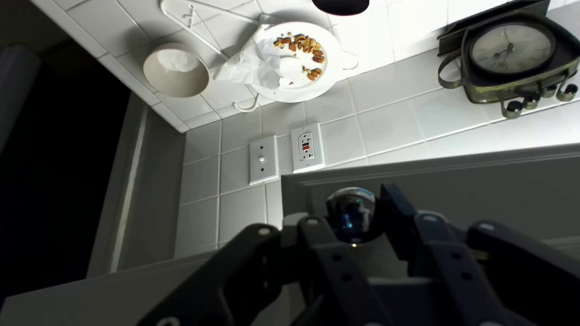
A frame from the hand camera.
Prompt: State how much farther from the camera the spot at pixel [205, 30] is than the spot at pixel [450, 236].
Response: Around 518 mm, I think.

Prompt: Give me the depth of the spot at pixel [123, 30].
Response: Roughly 626 mm.

Prompt: Length of the straight line joining the spot at pixel [356, 244] and the spot at pixel [244, 201]?
Response: Approximately 539 mm.

